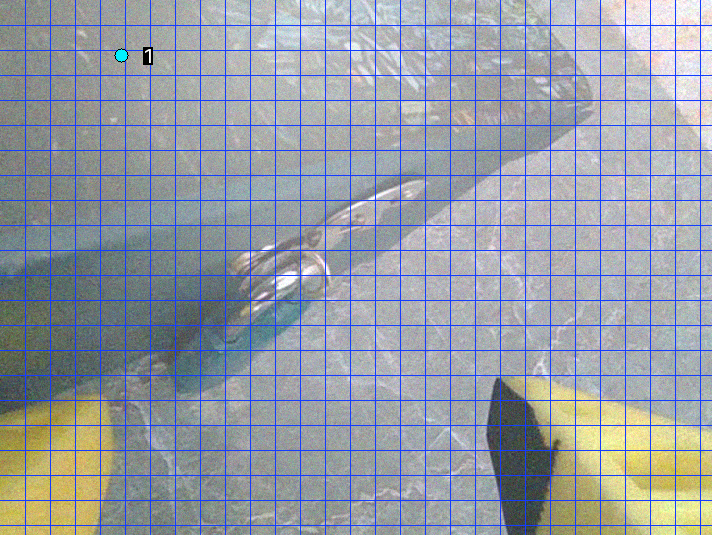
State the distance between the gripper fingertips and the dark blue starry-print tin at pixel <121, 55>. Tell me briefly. Estimated at 2.4 inches.
